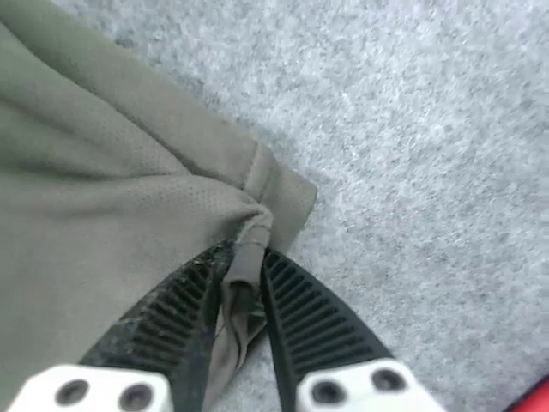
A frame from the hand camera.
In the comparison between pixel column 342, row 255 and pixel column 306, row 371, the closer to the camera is pixel column 306, row 371.
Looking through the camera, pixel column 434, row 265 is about 15.4 cm away.
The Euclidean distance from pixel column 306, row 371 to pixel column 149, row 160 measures 8.0 cm.
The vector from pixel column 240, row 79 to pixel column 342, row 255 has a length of 7.5 cm.
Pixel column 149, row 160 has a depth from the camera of 12.5 cm.
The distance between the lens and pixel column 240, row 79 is 12.9 cm.
